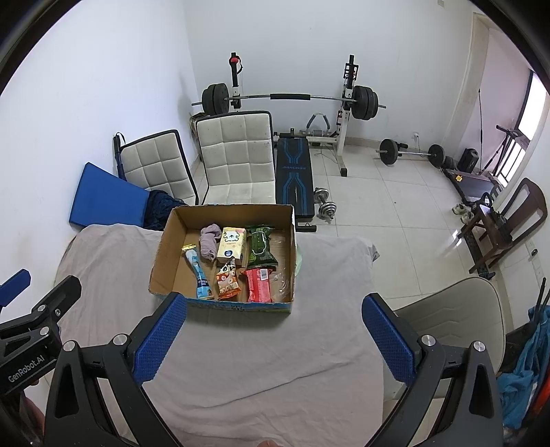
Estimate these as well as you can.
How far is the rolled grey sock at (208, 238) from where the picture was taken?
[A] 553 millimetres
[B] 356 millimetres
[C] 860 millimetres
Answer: [A] 553 millimetres
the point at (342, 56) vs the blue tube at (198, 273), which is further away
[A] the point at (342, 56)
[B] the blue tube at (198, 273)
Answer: [A] the point at (342, 56)
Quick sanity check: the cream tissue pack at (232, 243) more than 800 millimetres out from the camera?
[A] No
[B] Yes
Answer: [A] No
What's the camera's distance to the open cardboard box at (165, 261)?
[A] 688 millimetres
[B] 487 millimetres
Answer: [B] 487 millimetres
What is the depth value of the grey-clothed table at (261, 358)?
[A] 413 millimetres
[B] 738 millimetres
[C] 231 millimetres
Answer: [A] 413 millimetres
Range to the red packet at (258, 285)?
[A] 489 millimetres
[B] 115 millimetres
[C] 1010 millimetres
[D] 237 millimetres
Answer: [A] 489 millimetres
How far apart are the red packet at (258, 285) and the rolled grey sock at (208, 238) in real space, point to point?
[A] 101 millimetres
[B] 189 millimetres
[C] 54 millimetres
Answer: [B] 189 millimetres
